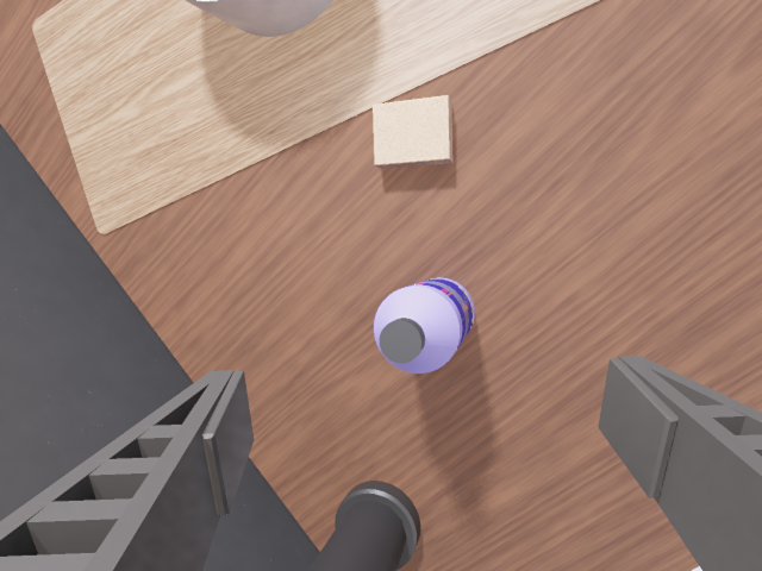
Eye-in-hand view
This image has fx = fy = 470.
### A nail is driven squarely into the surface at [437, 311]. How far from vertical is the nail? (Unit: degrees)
56

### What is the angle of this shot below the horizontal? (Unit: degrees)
72

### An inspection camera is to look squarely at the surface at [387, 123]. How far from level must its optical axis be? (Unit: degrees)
90

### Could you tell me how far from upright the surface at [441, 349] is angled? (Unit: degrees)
34

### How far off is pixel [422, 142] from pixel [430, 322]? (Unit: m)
0.191

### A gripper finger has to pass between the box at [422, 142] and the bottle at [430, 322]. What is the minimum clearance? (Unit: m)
0.112

